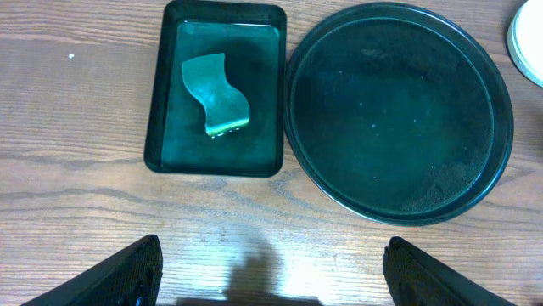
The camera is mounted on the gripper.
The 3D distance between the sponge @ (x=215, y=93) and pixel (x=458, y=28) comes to 0.415 m.
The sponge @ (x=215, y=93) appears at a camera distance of 0.396 m.
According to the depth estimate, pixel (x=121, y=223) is 0.382 m from the camera.
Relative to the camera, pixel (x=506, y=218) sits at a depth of 0.414 m.
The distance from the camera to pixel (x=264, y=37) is 0.450 m.
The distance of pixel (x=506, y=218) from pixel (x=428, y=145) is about 0.158 m.
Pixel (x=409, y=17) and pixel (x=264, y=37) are 0.250 m apart.
